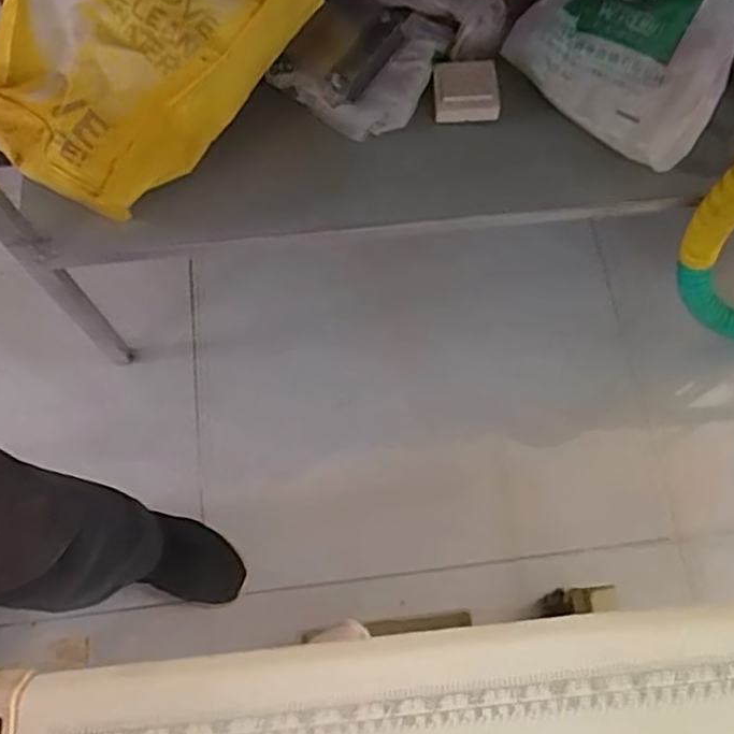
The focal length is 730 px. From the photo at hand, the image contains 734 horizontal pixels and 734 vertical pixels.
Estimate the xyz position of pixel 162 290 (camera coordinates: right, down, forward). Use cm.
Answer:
(-37.9, -14.2, 134.4)

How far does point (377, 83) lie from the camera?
1.001 m

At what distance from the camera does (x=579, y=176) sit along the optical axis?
97.8 centimetres

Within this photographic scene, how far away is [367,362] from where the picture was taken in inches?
57.43

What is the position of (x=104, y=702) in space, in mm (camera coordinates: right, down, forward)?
(-158, 201, 443)

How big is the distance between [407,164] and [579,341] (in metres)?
0.646

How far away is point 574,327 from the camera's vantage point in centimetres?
146.0

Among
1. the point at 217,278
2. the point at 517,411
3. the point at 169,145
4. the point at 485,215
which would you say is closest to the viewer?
the point at 169,145

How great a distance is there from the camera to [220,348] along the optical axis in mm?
1406

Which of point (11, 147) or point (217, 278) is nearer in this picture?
point (11, 147)

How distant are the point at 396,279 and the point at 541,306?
327mm

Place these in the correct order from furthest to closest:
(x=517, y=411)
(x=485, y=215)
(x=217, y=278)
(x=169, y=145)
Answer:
(x=517, y=411)
(x=217, y=278)
(x=485, y=215)
(x=169, y=145)

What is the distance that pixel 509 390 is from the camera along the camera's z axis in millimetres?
1528

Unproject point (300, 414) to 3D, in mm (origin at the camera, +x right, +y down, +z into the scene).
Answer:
(-138, 98, 1514)

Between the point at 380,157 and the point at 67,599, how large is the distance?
0.715 metres

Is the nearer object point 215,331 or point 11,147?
point 11,147

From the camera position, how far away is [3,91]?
887 mm

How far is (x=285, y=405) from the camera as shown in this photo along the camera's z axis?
149.8cm

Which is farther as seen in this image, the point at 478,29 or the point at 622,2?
the point at 478,29

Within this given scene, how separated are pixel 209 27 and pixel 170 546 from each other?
75.8 centimetres

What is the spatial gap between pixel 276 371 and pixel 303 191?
51.6 cm

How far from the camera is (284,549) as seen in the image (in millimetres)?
1675

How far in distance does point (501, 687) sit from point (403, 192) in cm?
68.8
